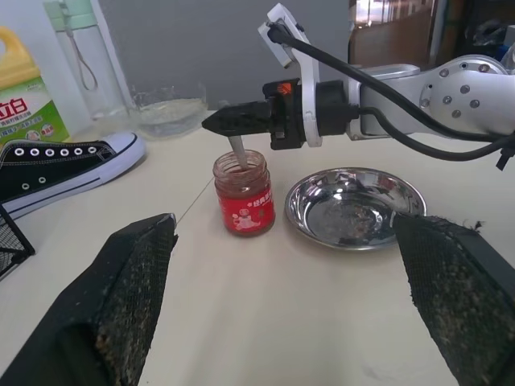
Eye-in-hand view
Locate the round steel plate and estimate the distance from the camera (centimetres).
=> 356,206, 34.4 cm
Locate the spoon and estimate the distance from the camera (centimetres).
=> 236,149, 30.3 cm
